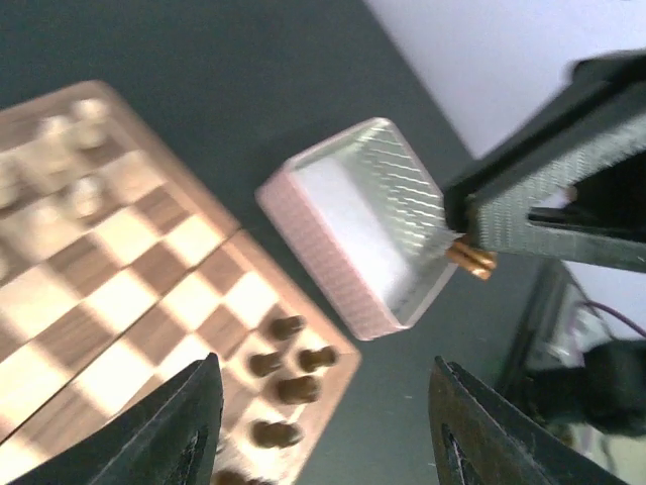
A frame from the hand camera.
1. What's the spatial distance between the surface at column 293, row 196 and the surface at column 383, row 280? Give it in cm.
~13.8 cm.
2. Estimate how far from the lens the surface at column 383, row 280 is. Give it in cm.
~40.3 cm.
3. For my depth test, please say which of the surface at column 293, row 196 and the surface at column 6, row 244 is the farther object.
The surface at column 293, row 196.
